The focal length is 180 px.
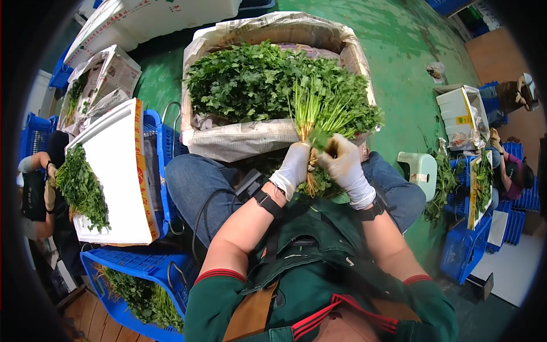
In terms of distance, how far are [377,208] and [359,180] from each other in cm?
6.9

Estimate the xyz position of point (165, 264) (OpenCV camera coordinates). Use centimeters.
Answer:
(-41.7, 30.6, 44.9)

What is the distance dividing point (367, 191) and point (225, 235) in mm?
276

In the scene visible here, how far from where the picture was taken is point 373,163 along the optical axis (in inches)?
23.90

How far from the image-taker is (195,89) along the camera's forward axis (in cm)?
35.6

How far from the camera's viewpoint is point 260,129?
0.440 metres

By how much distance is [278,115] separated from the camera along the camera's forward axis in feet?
1.503

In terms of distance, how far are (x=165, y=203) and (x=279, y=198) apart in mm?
366

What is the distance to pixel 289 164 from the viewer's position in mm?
348

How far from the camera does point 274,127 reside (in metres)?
0.441

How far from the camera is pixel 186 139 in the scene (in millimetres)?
424

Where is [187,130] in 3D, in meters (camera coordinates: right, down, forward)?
(-0.268, -0.128, 0.421)

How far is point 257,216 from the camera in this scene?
32.5 cm

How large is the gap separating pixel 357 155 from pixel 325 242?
0.204m

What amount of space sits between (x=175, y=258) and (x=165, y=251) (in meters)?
0.170

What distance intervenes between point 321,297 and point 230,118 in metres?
0.483

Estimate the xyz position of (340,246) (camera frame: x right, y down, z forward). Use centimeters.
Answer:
(12.2, 15.2, 34.9)

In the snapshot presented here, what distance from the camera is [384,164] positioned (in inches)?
23.76
